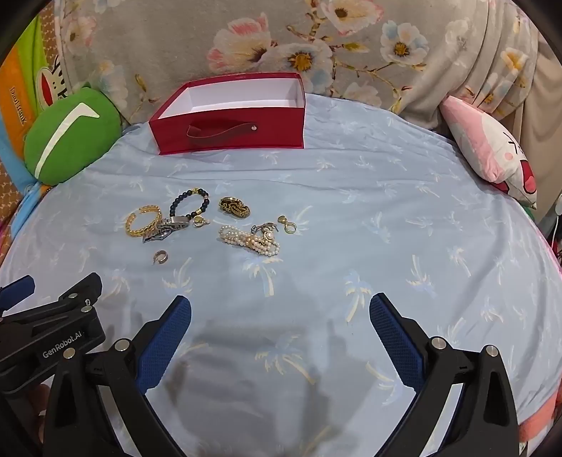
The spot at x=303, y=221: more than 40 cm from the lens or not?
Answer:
No
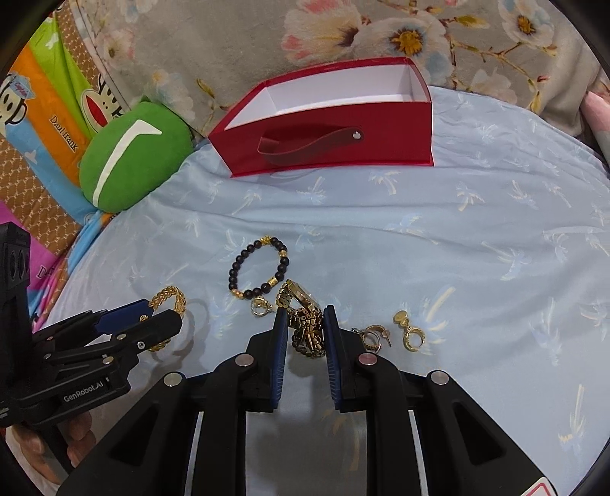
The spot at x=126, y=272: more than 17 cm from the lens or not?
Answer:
Yes
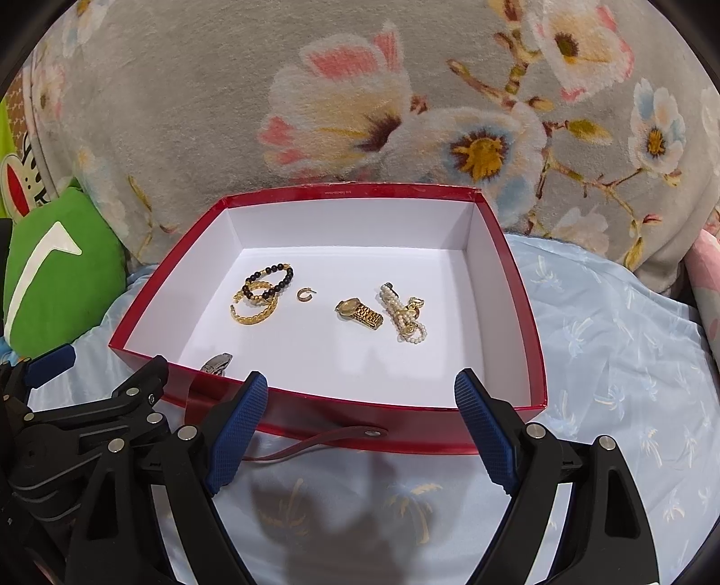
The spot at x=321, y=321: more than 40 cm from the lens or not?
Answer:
No
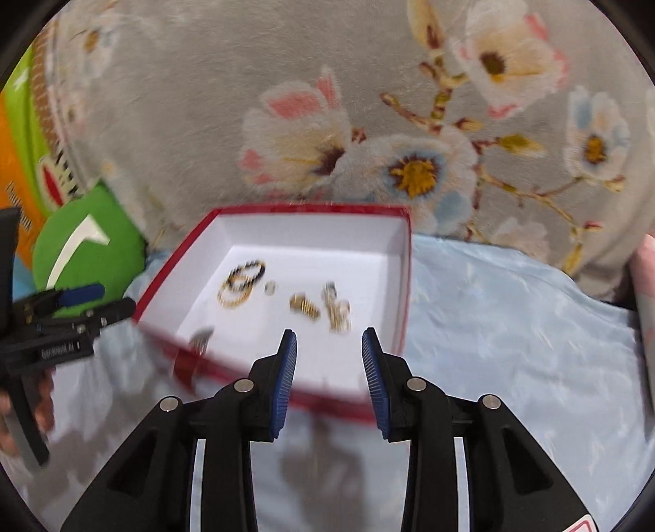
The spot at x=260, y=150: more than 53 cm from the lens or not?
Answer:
No
